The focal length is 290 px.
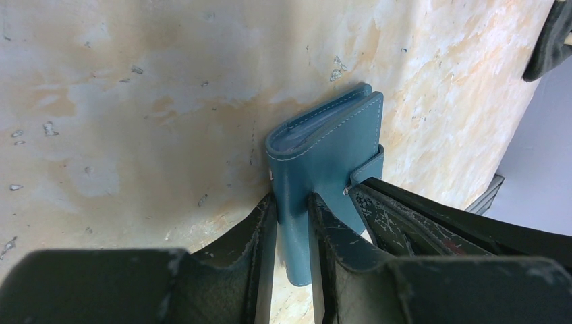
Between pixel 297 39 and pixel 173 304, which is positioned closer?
pixel 173 304

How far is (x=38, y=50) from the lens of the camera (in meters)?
0.071

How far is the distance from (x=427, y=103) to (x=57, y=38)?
223 mm

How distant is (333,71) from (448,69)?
13.1cm

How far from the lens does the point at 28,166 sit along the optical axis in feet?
0.263

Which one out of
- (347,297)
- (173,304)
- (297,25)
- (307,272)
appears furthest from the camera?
(307,272)

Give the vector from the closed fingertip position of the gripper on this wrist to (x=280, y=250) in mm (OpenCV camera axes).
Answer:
(-6, 34, 28)

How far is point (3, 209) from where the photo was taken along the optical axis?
81mm

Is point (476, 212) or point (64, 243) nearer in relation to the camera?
point (64, 243)

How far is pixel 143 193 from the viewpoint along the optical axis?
4.16 inches

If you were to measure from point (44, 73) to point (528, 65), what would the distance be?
1.527ft

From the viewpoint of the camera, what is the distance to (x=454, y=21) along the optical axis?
0.642 ft

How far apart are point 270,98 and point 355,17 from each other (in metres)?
0.057

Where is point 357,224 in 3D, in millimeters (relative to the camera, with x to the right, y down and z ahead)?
(44, 41, 193)

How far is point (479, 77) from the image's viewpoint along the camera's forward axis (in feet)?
0.879

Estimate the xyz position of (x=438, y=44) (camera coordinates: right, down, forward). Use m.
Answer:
(0.099, -0.079, 0.194)

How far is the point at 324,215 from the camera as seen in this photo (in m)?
0.113

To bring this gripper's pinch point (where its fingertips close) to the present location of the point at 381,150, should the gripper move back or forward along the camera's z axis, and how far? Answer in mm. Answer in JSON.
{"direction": "forward", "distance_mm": 29}

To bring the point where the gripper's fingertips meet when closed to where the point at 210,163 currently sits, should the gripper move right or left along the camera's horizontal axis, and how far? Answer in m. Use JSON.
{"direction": "left", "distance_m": 0.033}

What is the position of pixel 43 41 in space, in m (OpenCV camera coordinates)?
(-0.061, -0.030, 0.071)

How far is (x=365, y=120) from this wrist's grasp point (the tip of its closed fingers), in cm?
5.6

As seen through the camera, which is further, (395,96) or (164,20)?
(395,96)

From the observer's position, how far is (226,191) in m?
0.131

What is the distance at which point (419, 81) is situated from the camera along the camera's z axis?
0.199 meters

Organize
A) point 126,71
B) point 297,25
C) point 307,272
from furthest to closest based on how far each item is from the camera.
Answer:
point 307,272 → point 297,25 → point 126,71

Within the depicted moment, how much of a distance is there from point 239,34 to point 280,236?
10.4cm

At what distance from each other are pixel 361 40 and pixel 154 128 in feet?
0.349
